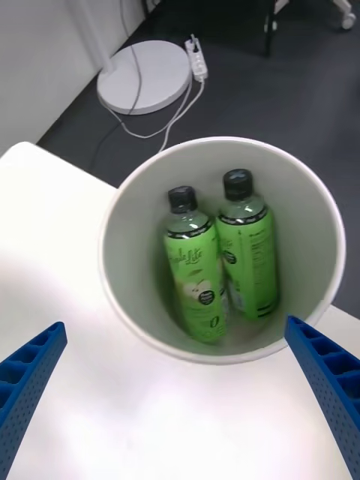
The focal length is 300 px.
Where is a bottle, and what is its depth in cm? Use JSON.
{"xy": [195, 271], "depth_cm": 34.0}
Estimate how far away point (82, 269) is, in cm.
51.5
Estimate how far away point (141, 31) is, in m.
1.956
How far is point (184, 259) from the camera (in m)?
0.333
